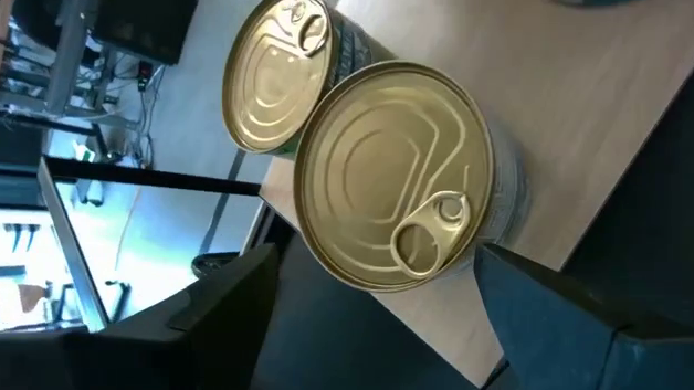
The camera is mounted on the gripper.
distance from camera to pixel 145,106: 2.6 m
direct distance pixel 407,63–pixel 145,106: 3.0 m
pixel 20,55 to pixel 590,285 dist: 3.3 m
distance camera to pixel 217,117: 2.0 m
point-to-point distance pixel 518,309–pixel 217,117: 2.1 m
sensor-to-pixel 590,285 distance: 0.2 m
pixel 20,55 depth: 2.3 m
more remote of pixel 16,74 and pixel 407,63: pixel 16,74
